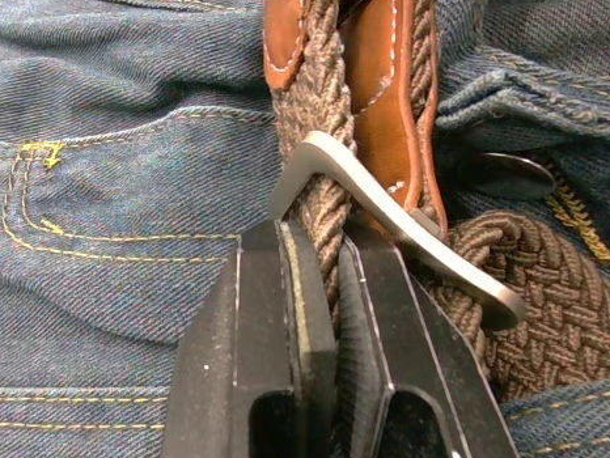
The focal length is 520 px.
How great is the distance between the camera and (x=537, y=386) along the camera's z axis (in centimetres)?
8.0

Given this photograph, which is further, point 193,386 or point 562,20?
point 562,20

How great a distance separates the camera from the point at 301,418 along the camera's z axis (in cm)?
6.3

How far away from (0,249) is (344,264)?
0.119 meters

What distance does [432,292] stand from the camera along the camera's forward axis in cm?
8.0

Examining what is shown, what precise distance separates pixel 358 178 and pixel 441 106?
0.027 metres

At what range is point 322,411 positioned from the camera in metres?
0.065

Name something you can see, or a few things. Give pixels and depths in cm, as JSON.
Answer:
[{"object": "braided belt", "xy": [320, 199], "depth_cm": 8.6}, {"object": "silver buckle", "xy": [406, 227], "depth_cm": 7.7}]

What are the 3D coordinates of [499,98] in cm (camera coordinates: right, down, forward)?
(3.4, -2.3, 9.3)

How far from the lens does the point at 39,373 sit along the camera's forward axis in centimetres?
12.5

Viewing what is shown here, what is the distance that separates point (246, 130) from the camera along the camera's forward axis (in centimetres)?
13.5

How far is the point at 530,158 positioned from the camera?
102 millimetres

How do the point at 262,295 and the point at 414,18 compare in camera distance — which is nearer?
the point at 262,295

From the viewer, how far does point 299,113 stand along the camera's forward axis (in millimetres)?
96

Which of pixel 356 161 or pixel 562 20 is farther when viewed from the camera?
pixel 562 20

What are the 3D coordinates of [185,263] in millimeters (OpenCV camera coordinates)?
(-29, 8, 124)

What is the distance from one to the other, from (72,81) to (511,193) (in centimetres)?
13.8
